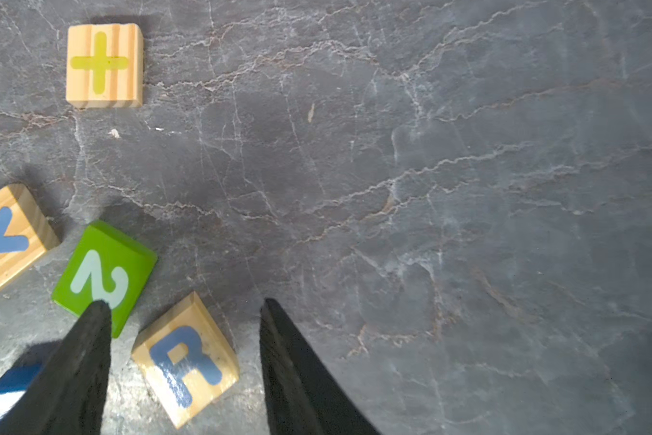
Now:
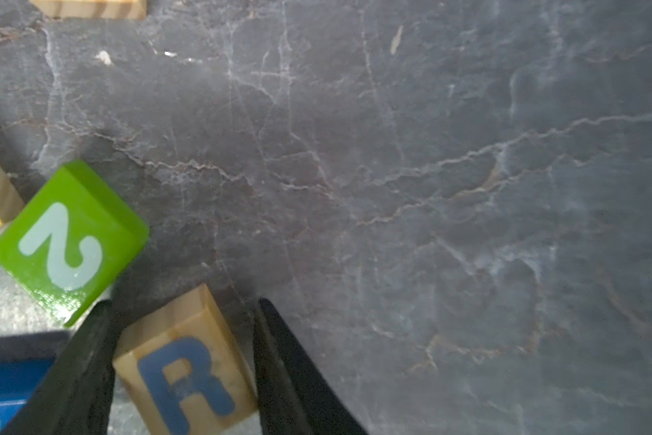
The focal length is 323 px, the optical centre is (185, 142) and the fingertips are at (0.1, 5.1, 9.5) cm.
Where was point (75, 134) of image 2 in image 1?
[95, 186]
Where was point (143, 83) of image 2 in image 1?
[141, 149]
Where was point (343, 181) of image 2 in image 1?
[284, 211]
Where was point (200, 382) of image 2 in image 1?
[195, 360]
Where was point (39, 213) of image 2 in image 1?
[80, 260]
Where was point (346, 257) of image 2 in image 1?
[292, 268]
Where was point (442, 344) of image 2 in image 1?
[369, 332]
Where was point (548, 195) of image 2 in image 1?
[430, 214]
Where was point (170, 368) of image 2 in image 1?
[173, 351]
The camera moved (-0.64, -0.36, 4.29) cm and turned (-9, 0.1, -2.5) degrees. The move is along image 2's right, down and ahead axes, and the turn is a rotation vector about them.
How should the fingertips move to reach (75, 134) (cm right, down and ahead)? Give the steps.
Match in image 1: (95, 186)
Lens distortion: small
With the camera's turn undone = (95, 186) rotated by (9, -0.1, 2.5) degrees = (94, 131)
Parallax in x = 94 − 75 = 19 px
Pixels from centre = 94 − 185 = -91 px
Depth = (focal length × move right − pixels from centre × move ahead) / parallax = (323 × (-0.64) − (-91) × 4.29) / 19 = (-206.72 − (-390.39)) / 19 = 183.67 / 19 = 9.7 cm
Right of the camera = (x − centre x) × depth / focal length = (75 − 185) × 9.7 / 323 = -3.3 cm
Down from the camera = (y − centre y) × depth / focal length = (134 − 142) × 9.7 / 323 = -0.2 cm
Offset = (right, down, depth) − fingertips = (-3.3, -0.2, 9.7) − (0.1, 5.1, 9.5) = (-3.4, -5.3, 0.2) cm
If I closed now, would that point be between the fingertips? no
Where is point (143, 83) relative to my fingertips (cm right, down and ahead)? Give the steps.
Match in image 1: (141, 149)
Lens distortion: small, but non-square pixels can throw off triangulation
Depth ≈ 9.7 cm
Right of the camera = (x − centre x) × depth / focal length = (143 − 185) × 9.7 / 323 = -1.3 cm
Down from the camera = (y − centre y) × depth / focal length = (83 − 142) × 9.7 / 323 = -1.8 cm
Offset = (right, down, depth) − fingertips = (-1.3, -1.8, 9.7) − (0.1, 5.1, 9.5) = (-1.4, -6.9, 0.2) cm
If I closed now, would that point be between the fingertips? no
